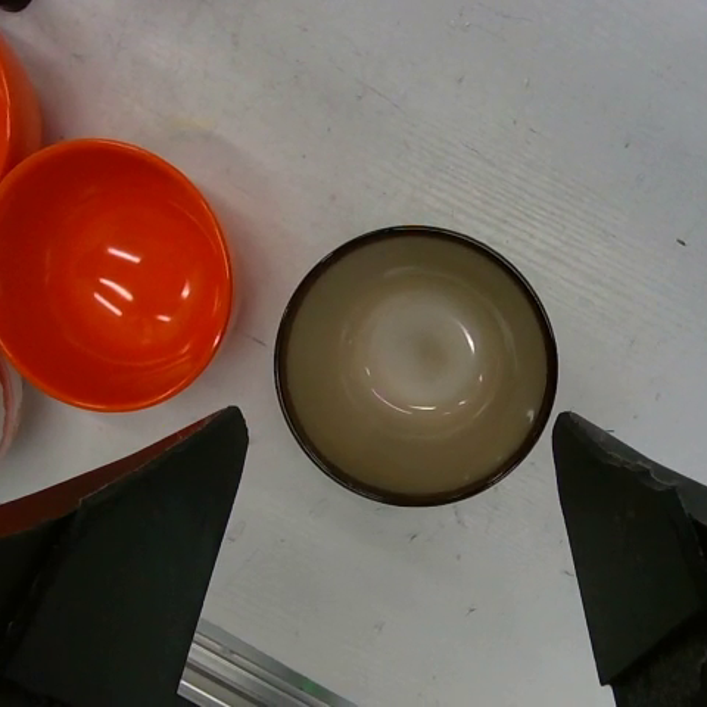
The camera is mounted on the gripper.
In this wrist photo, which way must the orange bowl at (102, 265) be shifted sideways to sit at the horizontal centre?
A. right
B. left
A

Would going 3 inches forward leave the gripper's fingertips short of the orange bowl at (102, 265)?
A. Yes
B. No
A

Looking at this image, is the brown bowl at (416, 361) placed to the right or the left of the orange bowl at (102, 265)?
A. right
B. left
A

